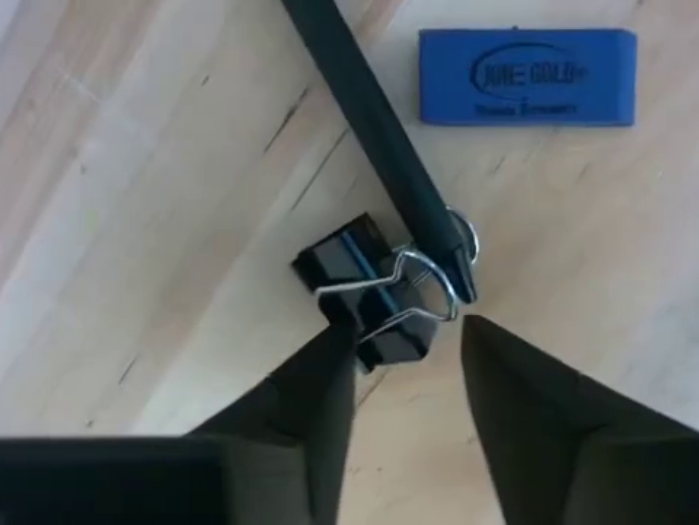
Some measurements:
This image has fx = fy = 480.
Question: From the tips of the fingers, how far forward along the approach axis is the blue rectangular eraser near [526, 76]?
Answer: That'd be 0.5in.

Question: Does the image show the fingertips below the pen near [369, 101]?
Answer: Yes.

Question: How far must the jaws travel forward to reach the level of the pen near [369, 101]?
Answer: About 0.5in along the axis.

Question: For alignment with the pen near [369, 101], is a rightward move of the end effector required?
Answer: no

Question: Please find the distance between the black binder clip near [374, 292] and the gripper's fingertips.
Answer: Estimated at 0.7in.

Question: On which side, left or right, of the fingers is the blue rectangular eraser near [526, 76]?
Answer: Right!

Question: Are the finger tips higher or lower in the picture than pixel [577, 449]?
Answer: The finger tips are higher in the picture.

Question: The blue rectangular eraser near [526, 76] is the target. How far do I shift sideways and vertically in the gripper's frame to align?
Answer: It's 0.9in right and 2.3in up.

